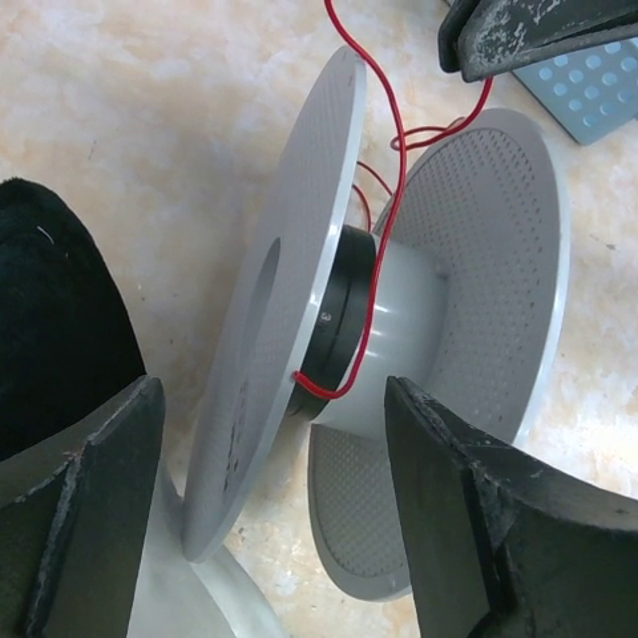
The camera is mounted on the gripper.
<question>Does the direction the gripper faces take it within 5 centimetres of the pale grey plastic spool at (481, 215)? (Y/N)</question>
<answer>N</answer>
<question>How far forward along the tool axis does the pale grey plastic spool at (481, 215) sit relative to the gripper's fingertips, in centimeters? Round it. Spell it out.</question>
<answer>seven centimetres</answer>
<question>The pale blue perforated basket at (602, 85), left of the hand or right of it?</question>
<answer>right</answer>
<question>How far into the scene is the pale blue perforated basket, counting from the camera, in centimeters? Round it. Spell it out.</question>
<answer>thirty-seven centimetres</answer>
